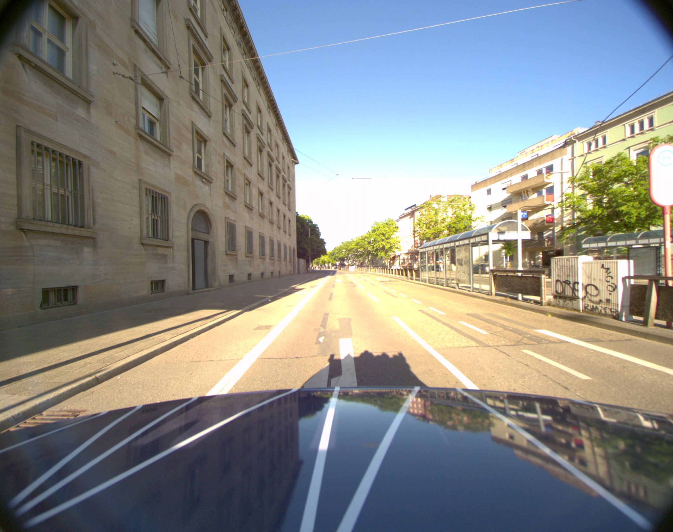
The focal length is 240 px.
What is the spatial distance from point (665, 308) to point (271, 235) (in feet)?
85.1

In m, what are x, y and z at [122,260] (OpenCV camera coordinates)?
(-7.41, -0.28, 8.12)

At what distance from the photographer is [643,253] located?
1374 centimetres

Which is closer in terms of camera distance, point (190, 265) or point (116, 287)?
point (116, 287)

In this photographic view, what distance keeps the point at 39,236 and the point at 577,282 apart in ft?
44.4

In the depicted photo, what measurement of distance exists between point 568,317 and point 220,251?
16.1 meters

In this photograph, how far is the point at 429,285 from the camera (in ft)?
52.0

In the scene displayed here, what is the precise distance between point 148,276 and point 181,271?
1922mm

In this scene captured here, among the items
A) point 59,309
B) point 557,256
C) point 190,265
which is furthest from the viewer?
point 557,256

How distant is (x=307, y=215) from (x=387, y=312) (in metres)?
56.4

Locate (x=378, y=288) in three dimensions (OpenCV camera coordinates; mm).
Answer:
(2774, 1353, 15915)

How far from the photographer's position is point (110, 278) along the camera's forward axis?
7697 millimetres

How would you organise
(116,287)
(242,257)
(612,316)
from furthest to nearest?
(242,257) > (116,287) > (612,316)

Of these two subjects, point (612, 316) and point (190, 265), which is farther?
point (190, 265)

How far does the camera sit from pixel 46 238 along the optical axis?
5.98 metres

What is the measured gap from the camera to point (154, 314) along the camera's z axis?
25.7 ft

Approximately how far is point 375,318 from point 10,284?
8.89 metres

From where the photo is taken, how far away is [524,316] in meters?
6.97

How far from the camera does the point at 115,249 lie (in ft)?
25.9

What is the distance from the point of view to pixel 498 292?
9122 millimetres

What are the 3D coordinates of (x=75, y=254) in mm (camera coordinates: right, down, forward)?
(-7446, -392, 6712)

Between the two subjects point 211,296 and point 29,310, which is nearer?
point 29,310

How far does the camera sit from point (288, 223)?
35.0m
